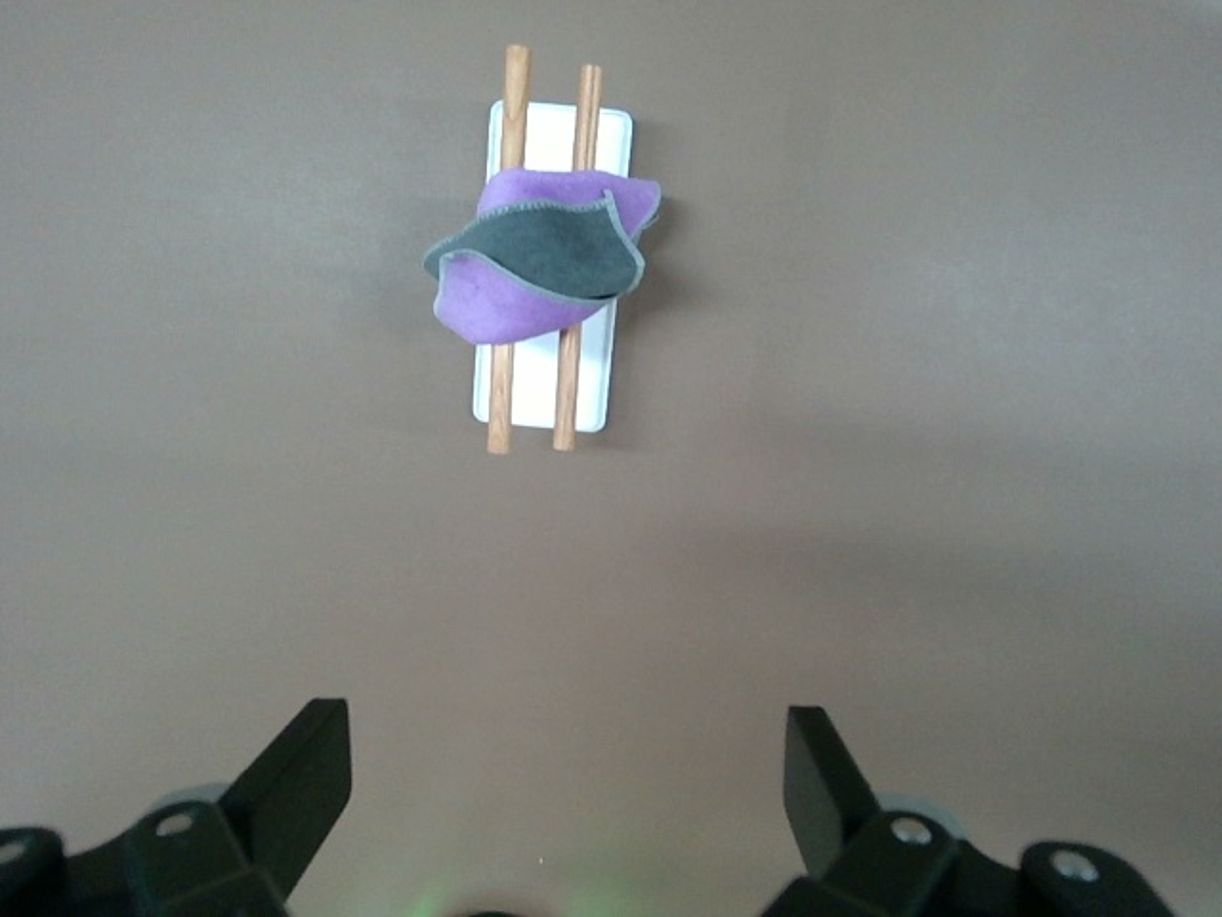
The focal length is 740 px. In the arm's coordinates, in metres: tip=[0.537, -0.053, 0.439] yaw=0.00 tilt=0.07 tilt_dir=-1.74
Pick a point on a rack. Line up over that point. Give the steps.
Rack: pixel (594, 394)
Going straight down, the gripper lands at: (611, 457)
Error right in the image ≈ -0.012 m
Error up in the image ≈ 0.051 m
Image right, in the arm's axes = (cos(yaw), sin(yaw)) = (cos(0.00), sin(0.00)) = (1.000, 0.000)
Image up, in the arm's axes = (-sin(yaw), cos(yaw)) = (0.000, 1.000)
Move = error right · image right + error up · image up = -0.012 · (1.000, 0.000) + 0.051 · (0.000, 1.000) = (-0.012, 0.051) m
Goal = tip + move = (0.537, -0.053) + (-0.012, 0.051) = (0.525, -0.002) m
Length of the move = √((-0.012)² + 0.051²) = 0.052 m
Already lined up (within 0.02 m)? 0.052 ≥ 0.02, so no
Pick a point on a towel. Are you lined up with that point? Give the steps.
Towel: pixel (545, 268)
Going straight down, the gripper lands at: (611, 457)
Error right in the image ≈ -0.034 m
Error up in the image ≈ 0.134 m
Image right, in the arm's axes = (cos(yaw), sin(yaw)) = (cos(0.00), sin(0.00)) = (1.000, 0.000)
Image up, in the arm's axes = (-sin(yaw), cos(yaw)) = (0.000, 1.000)
Move = error right · image right + error up · image up = -0.034 · (1.000, 0.000) + 0.134 · (0.000, 1.000) = (-0.034, 0.134) m
Goal = tip + move = (0.537, -0.053) + (-0.034, 0.134) = (0.503, 0.081) m
Length of the move = √((-0.034)² + 0.134²) = 0.138 m
Lined up (within 0.02 m)? 0.138 ≥ 0.02, so no
